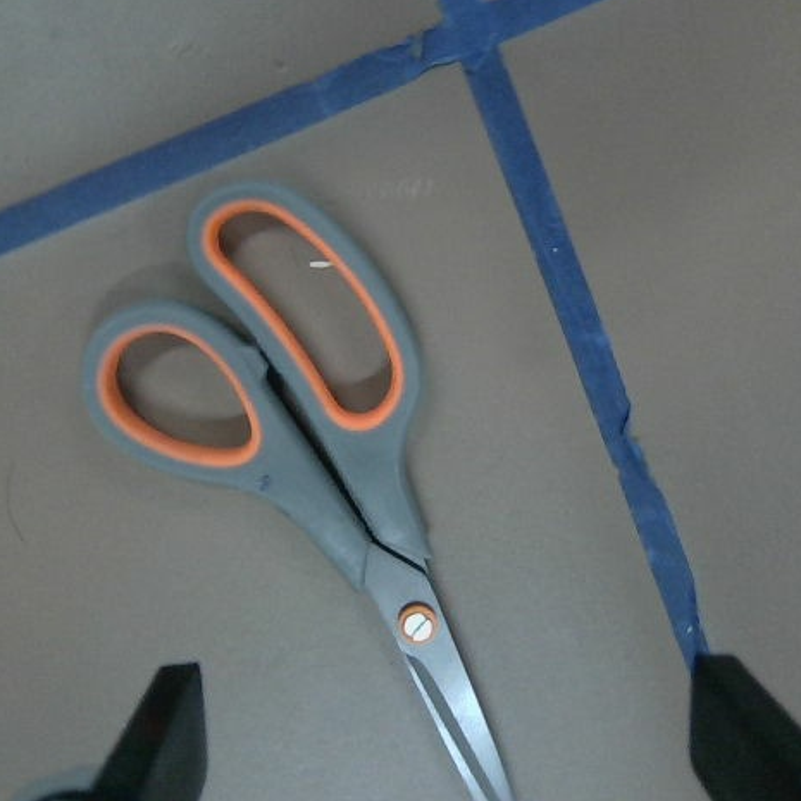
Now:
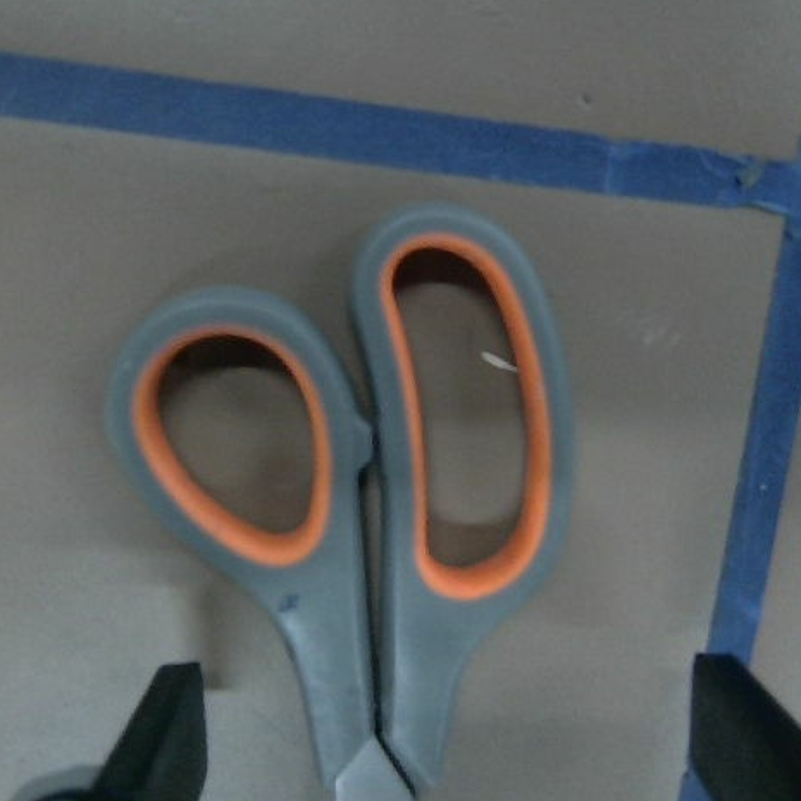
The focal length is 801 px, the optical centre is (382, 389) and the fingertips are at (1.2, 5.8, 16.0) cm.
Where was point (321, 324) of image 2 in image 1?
[189, 301]
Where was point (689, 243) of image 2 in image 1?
[403, 116]
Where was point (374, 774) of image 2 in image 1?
[387, 568]
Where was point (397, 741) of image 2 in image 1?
[388, 539]
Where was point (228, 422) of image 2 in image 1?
[172, 390]
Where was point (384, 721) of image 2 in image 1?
[372, 529]
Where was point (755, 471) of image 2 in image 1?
[543, 242]
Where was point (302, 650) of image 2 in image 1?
[289, 508]
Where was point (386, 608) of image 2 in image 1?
[330, 456]
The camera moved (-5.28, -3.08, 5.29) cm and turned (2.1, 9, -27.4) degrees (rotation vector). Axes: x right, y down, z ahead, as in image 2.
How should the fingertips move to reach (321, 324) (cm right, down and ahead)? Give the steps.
In image 1: (189, 301)
Lens distortion: small
Corrected for the turn = (189, 301) rotated by (-2.1, -9, 27.4) degrees = (115, 214)
Disparity in x = 115 - 321 = -206 px
Pixels from centre = 115 - 382 = -267 px
Depth = (focal length * move right - pixels from centre * move ahead) / disparity = (801 * (-5.28) - (-267) * 5.29) / (-206) = (-4229.28 - (-1412.43)) / (-206) = -2816.85 / (-206) = 13.7 cm
Right of the camera = (x - centre x) * depth / focal length = (321 - 382) * 13.7 / 801 = -1.0 cm
Down from the camera = (y - centre y) * depth / focal length = (324 - 389) * 13.7 / 801 = -1.1 cm
From the fingertips = (right, down, depth) - fingertips = (-1.0, -1.1, 13.7) - (1.2, 5.8, 16.0) = (-2.2, -6.9, -2.3) cm
If I closed now, would that point be between the fingertips? no
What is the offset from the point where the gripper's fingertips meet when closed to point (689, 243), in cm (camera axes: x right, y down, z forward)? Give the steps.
In image 1: (403, 116)
Lens distortion: small
Corrected for the turn = (403, 116) rotated by (-2.1, -9, 27.4) degrees = (397, 159)
Disparity in x = 397 - 689 = -292 px
Pixels from centre = 397 - 382 = 15 px
Depth = (focal length * move right - pixels from centre * move ahead) / disparity = (801 * (-5.28) - 15 * 5.29) / (-292) = (-4229.28 - 79.35) / (-292) = -4308.63 / (-292) = 14.8 cm
Right of the camera = (x - centre x) * depth / focal length = (689 - 382) * 14.8 / 801 = 5.7 cm
Down from the camera = (y - centre y) * depth / focal length = (243 - 389) * 14.8 / 801 = -2.7 cm
From the fingertips = (right, down, depth) - fingertips = (5.7, -2.7, 14.8) - (1.2, 5.8, 16.0) = (4.5, -8.5, -1.2) cm
If I closed now, would that point be between the fingertips? no
